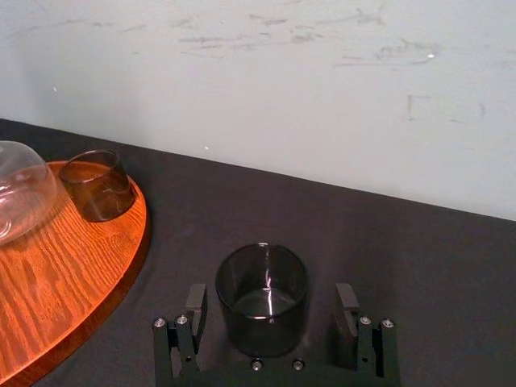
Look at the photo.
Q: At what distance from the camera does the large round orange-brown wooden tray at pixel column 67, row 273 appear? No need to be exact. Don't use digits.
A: Thirty-one centimetres
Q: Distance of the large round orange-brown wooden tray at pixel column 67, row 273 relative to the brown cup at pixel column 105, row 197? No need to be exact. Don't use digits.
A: Nine centimetres
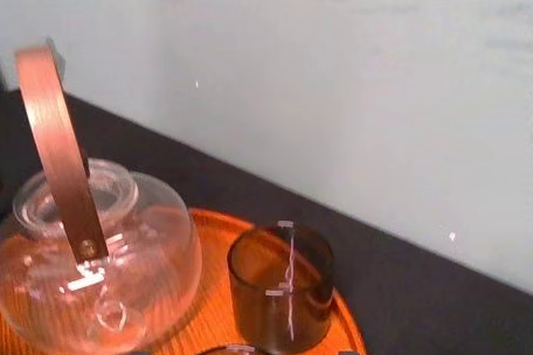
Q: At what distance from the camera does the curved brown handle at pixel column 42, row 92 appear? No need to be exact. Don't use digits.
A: Twenty-two centimetres
